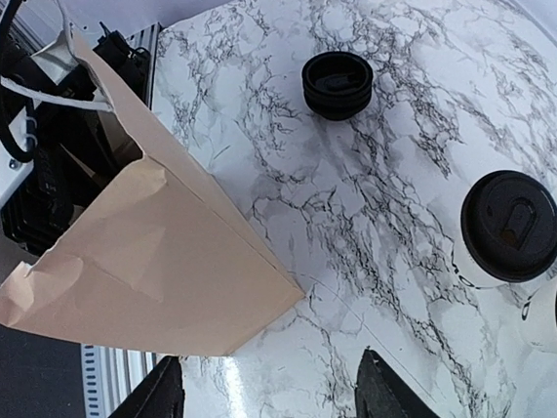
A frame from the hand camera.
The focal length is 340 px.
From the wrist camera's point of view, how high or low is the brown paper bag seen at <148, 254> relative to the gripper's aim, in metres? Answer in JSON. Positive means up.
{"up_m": 0.002}
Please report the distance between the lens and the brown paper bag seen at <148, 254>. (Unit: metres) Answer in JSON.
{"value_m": 0.146}
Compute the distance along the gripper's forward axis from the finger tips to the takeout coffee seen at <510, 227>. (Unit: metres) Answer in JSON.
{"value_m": 0.108}
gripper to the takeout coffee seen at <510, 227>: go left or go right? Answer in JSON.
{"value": "right"}
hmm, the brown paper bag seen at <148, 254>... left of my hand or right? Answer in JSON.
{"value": "left"}
